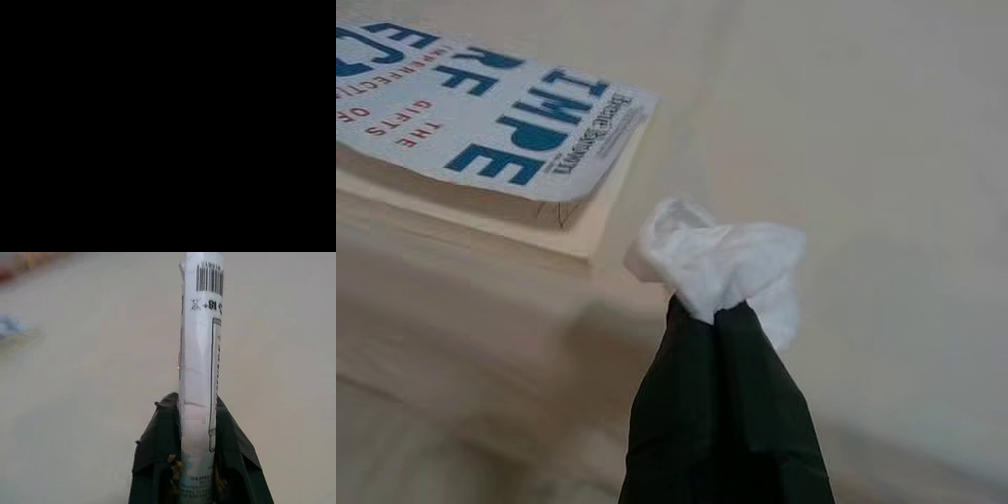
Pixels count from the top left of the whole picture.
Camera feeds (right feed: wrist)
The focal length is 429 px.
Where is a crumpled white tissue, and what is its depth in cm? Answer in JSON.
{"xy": [720, 269], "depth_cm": 8.9}
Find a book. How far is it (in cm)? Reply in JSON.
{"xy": [485, 125], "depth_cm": 22.1}
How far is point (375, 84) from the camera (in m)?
0.224
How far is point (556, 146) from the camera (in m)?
0.221
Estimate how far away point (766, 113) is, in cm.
30.4
